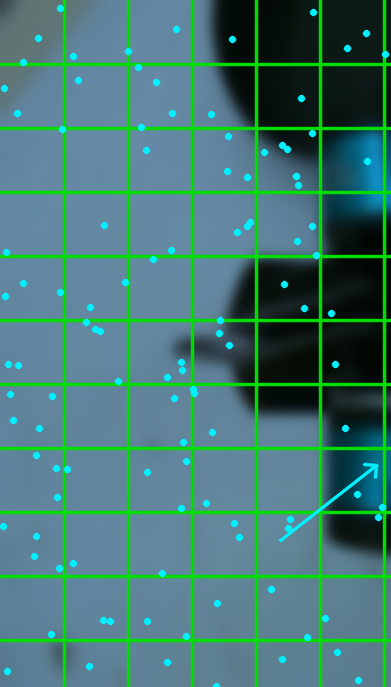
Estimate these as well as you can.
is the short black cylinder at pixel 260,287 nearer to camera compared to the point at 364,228 No.
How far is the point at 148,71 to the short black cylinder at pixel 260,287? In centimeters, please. 33.2 cm.
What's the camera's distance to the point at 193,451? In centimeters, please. 38.0 cm.
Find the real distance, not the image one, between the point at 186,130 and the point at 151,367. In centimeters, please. 12.0 cm.
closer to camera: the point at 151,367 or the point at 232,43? The point at 232,43.
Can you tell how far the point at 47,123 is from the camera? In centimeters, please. 47.8 cm.
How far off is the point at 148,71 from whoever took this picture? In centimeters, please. 41.1 cm.
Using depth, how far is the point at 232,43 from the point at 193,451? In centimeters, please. 18.8 cm.
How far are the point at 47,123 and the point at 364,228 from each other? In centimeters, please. 42.8 cm.
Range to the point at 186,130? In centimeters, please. 38.9 cm.
